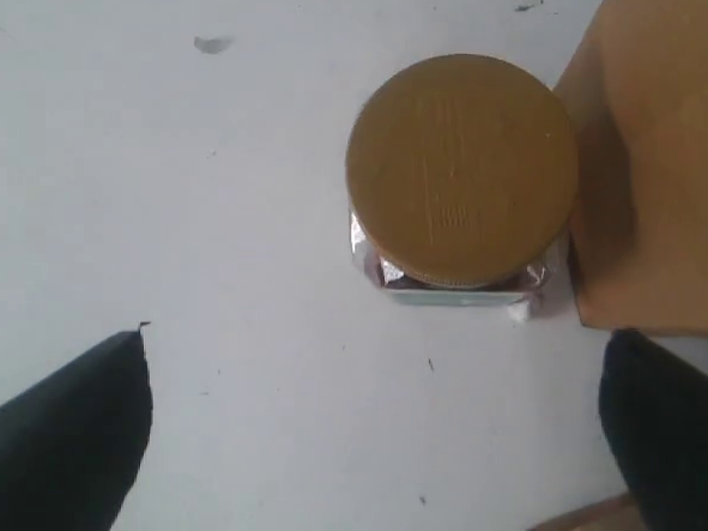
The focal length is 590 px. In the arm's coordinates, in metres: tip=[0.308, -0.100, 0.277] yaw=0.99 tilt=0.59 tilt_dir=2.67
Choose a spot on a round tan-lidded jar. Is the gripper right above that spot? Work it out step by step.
Round tan-lidded jar: at (460, 162)
Going straight down, the gripper lands at: (400, 359)
Offset right in the image ~ 0.027 m
Offset up in the image ~ 0.080 m
Image right, in the arm's axes = (cos(yaw), sin(yaw)) = (cos(0.99), sin(0.99)) = (0.549, 0.836)
Image up, in the arm's axes = (-sin(yaw), cos(yaw)) = (-0.836, 0.549)
Move = offset right * image right + offset up * image up = 0.027 * (0.549, 0.836) + 0.080 * (-0.836, 0.549) = (-0.052, 0.066) m
Goal = tip + move = (0.308, -0.100) + (-0.052, 0.066) = (0.256, -0.034) m
Distance to move = sqrt((-0.052)**2 + 0.066**2) = 0.084 m
Lined up (within 0.02 m)? 0.084 >= 0.02, so no
